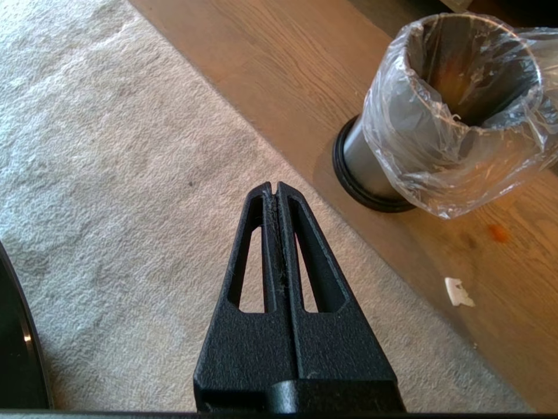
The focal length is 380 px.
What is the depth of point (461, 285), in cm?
75.0
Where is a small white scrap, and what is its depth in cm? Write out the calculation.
Position in the image: (458, 291)
Edges: (450, 277), (464, 305)
Size in pixels = sqrt((464 - 450)**2 + (305 - 277)**2) = 31 px
True size ~ 5.8 cm
Distance from the camera = focal length * true size / size in pixels = 380 * 5.8 / 31 = 71.1 cm
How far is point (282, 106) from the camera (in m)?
0.87
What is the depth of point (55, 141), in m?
0.81
